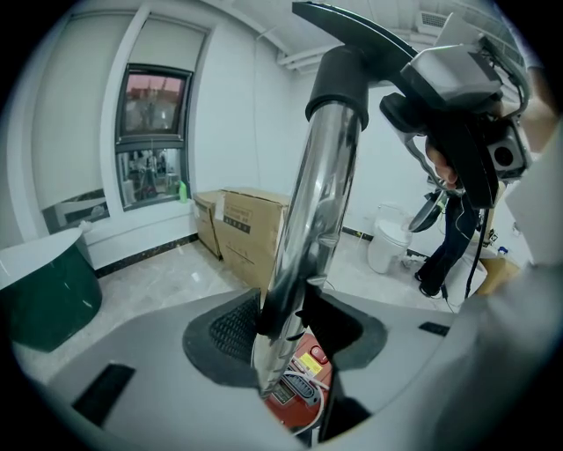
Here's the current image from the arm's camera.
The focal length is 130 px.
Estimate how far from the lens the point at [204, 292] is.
80.1 centimeters
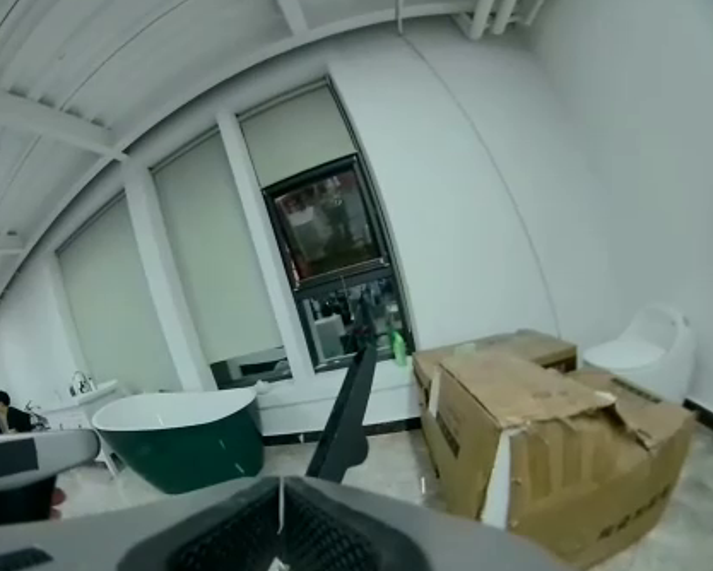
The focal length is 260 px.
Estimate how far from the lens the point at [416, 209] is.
157.5 centimeters
